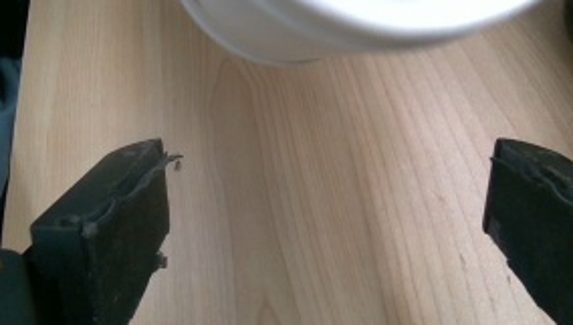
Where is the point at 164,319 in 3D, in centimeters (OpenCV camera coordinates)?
(-5.0, 6.5, 18.4)

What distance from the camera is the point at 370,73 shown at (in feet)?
0.693

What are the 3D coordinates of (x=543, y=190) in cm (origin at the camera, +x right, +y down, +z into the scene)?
(4.6, 0.5, 7.8)

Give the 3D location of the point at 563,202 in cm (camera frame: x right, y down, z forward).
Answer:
(4.6, 0.7, 7.3)

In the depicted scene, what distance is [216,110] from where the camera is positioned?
221 millimetres

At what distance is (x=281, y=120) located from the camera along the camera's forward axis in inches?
8.30

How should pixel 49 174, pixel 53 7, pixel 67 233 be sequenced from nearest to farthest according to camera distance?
pixel 67 233 < pixel 49 174 < pixel 53 7

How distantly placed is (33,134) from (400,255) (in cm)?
20.0

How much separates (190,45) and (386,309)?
16.8 cm

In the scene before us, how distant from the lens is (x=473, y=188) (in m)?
0.180

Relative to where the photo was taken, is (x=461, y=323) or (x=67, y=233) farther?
(x=461, y=323)

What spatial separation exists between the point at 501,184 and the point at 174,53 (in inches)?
7.68

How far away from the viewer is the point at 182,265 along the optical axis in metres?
0.192

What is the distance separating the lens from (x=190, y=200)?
0.203 meters

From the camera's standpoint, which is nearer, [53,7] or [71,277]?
[71,277]

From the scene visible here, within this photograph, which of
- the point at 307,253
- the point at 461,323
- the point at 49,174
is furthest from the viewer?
the point at 49,174

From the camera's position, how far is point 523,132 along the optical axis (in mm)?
186

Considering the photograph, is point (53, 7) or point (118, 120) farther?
point (53, 7)

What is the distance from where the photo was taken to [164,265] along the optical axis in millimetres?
192

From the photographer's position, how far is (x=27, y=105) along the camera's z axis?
24.6 centimetres

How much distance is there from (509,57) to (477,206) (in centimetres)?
7.6

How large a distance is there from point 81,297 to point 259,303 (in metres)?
0.120

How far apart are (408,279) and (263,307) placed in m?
0.058
